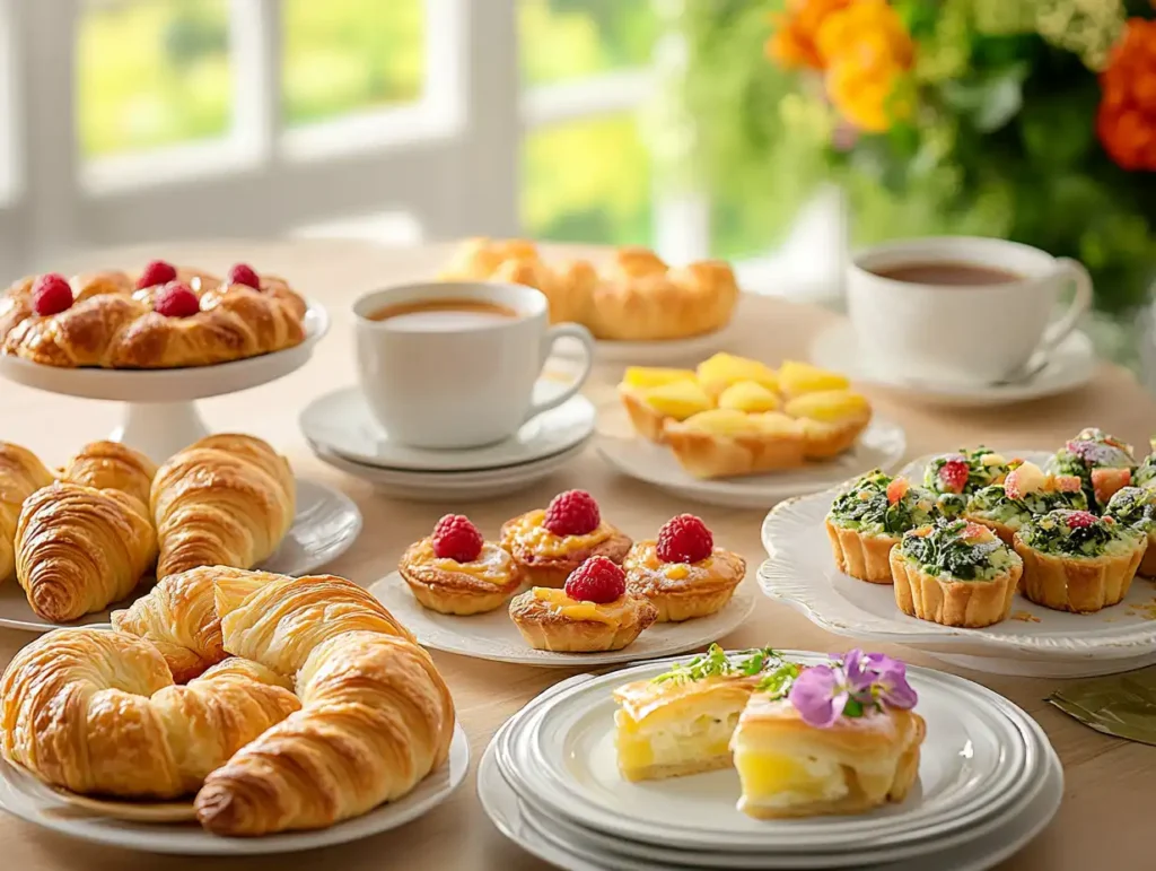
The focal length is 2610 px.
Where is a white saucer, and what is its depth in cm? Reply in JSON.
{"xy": [517, 647], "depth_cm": 109.0}
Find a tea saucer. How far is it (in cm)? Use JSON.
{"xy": [376, 447], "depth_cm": 131.5}
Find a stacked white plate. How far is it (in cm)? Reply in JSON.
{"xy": [705, 819], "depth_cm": 94.9}
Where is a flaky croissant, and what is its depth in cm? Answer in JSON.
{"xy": [339, 711], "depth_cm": 95.0}
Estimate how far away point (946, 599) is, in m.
1.079
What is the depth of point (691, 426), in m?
1.296
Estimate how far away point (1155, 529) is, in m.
1.126
